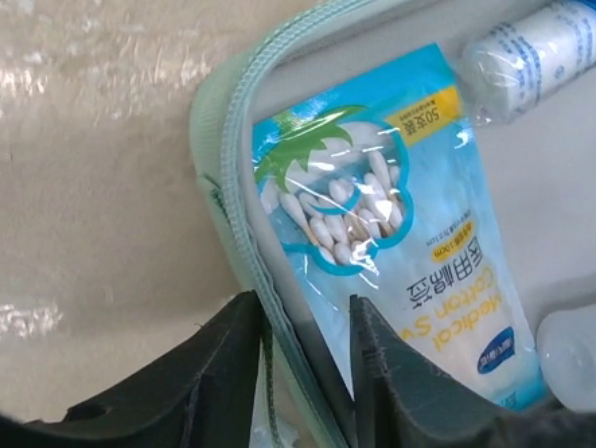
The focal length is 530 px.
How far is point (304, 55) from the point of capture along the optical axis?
0.19 metres

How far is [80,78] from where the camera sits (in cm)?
18.1

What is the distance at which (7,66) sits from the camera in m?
0.17

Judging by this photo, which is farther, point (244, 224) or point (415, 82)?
point (415, 82)

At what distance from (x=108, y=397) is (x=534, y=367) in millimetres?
212

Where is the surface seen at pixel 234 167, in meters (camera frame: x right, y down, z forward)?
(-0.016, -0.014, 0.131)

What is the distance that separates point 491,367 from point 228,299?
11.7cm

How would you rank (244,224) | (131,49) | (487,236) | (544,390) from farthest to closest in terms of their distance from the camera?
(544,390) > (487,236) > (131,49) > (244,224)

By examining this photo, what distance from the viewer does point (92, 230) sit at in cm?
19.0

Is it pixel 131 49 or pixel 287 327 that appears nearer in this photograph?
pixel 287 327

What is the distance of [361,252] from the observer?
19.2 cm

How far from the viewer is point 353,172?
0.19m

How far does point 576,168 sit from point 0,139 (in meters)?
0.23

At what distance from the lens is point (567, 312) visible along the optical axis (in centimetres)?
23.6

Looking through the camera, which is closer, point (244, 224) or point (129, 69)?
point (244, 224)

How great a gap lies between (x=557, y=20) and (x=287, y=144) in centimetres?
11.1

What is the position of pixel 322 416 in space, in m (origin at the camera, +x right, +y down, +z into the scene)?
(0.007, 0.055, 0.151)

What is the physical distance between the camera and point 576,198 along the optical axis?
23.8cm

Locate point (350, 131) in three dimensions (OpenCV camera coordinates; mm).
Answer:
(19, -33, 185)

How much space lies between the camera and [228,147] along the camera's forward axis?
131 millimetres

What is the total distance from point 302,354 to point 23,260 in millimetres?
107

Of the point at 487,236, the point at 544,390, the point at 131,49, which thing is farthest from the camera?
the point at 544,390

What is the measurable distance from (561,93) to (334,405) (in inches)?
6.62
